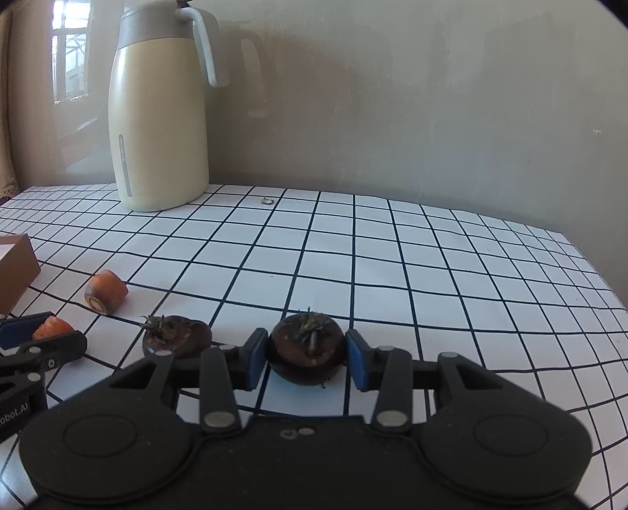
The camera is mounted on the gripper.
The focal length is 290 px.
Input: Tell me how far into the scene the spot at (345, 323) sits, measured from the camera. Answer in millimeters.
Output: It's about 198mm away.
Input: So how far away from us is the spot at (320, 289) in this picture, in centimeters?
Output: About 22.7cm.
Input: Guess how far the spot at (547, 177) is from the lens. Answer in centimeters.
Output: It's about 33.6cm away.
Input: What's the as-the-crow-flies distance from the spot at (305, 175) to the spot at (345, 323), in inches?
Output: I get 10.7in.
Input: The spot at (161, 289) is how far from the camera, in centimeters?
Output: Somewhere near 21.5cm.
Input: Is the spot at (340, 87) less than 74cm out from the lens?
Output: yes
